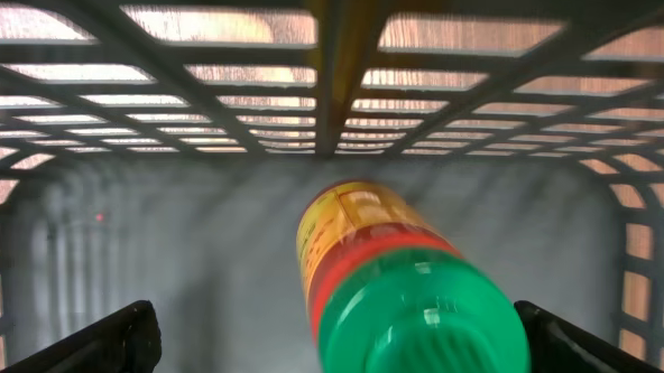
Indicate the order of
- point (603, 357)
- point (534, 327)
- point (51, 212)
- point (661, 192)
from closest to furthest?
point (603, 357), point (534, 327), point (661, 192), point (51, 212)

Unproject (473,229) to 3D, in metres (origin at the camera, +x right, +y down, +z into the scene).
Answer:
(0.090, 0.027, 0.228)

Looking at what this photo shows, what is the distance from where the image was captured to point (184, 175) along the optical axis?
0.222m

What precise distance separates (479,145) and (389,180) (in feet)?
0.194

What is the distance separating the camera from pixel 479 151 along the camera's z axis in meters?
0.217

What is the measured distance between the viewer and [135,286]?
0.223 m

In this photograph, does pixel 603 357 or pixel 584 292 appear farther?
pixel 584 292

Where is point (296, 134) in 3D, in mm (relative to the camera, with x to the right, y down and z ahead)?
(-16, -24, 168)

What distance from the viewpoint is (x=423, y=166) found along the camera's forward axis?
0.226 meters

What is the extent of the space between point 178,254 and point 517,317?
0.200m

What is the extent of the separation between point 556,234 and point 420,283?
0.203 metres

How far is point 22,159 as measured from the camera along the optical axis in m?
0.202

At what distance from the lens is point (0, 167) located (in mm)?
197

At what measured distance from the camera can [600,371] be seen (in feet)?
0.207

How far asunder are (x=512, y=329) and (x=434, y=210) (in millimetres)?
157

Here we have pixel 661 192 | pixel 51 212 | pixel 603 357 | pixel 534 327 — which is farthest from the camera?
pixel 51 212

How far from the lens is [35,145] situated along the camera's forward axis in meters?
0.186

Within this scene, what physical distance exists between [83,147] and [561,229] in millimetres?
289

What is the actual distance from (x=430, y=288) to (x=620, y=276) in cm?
22.7

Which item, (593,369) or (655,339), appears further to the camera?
(655,339)

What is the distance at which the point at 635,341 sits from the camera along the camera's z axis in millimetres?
214

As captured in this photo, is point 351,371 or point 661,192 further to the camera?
point 661,192

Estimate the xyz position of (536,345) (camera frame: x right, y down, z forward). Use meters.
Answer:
(0.048, 0.037, 0.083)
